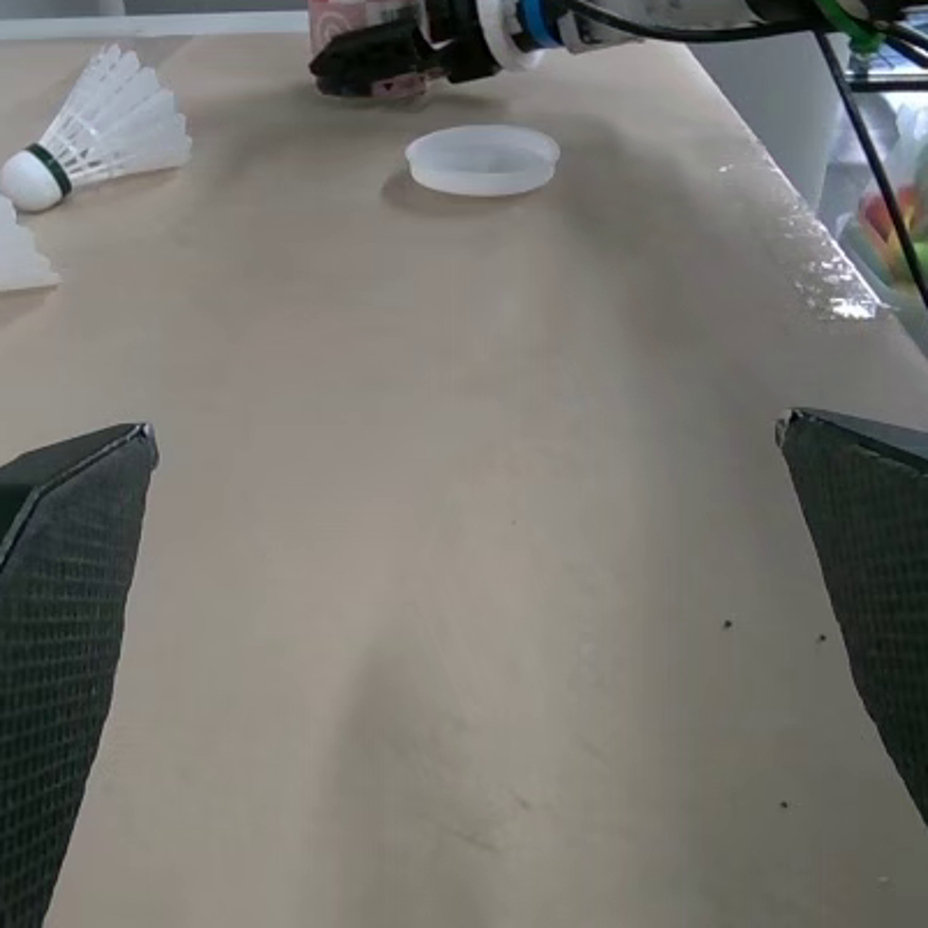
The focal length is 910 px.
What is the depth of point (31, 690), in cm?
7.0
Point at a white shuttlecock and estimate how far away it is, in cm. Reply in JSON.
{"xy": [119, 128], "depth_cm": 41.2}
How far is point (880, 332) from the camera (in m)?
0.291
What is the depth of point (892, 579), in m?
0.080
